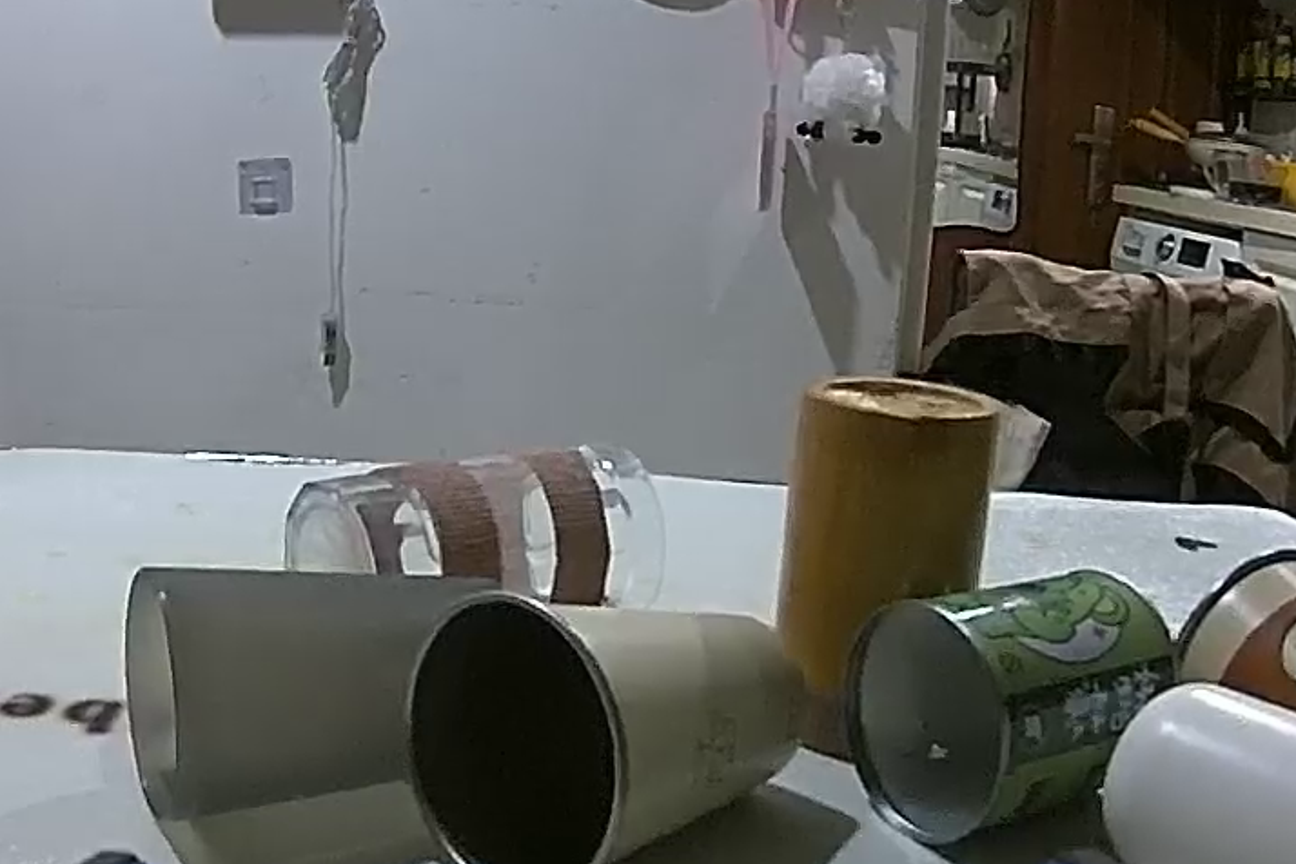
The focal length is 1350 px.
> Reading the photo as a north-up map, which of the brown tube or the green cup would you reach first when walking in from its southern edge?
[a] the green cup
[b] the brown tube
[a]
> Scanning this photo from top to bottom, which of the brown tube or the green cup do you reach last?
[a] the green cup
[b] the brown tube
[a]
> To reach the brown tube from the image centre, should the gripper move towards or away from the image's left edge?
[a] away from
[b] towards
[a]
